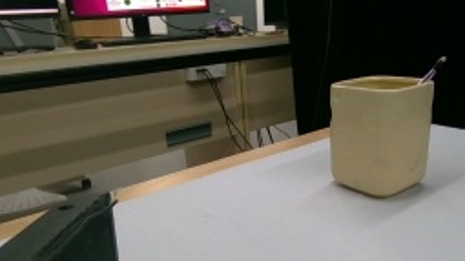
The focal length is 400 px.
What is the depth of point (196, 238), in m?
0.355
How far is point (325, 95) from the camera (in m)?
1.523
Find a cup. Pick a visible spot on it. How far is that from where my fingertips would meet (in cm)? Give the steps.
Where the fingertips would meet: at (293, 208), depth ≈ 11.4 cm
Cup: at (380, 104), depth ≈ 36.5 cm
Forward = object depth − fingertip depth = 36.5 − 11.4 = 25.1 cm
Right of the fingertips ≈ 10.2 cm
Down from the fingertips ≈ -7.9 cm
Total distance = √(forward² + right² + down²) = √(25.1² + 10.2² + (-7.9)²) = 28.2 cm
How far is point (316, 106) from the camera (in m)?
1.562
